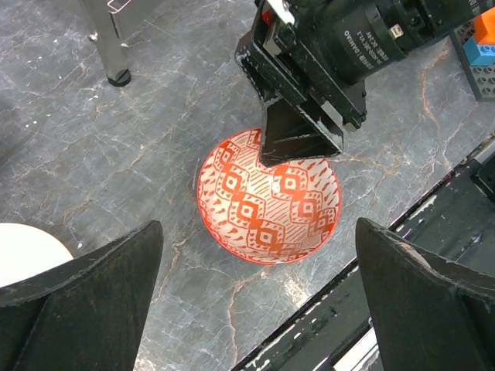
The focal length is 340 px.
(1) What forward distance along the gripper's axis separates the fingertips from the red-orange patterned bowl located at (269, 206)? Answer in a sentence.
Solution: In the pointing direction, the distance still to close between the jaws and the red-orange patterned bowl located at (269, 206) is 9.0 cm.
